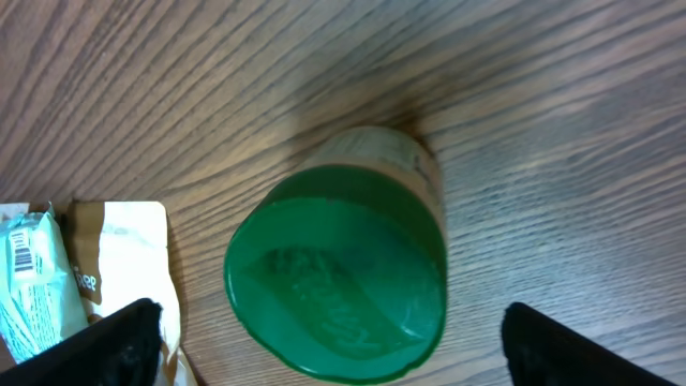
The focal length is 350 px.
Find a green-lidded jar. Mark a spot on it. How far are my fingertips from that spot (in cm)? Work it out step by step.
Where the fingertips would meet: at (339, 318), depth ≈ 9.5 cm
Green-lidded jar: at (334, 263), depth ≈ 9.2 cm
Ahead = object depth - fingertip depth = 9.2 - 9.5 = -0.3 cm
Right of the fingertips ≈ -0.1 cm
Down from the fingertips ≈ -1.6 cm
Straight-line distance = √(ahead² + right² + down²) = √((-0.3)² + (-0.1)² + (-1.6)²) = 1.6 cm
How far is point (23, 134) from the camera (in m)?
0.218
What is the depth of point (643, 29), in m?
0.124
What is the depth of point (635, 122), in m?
0.136
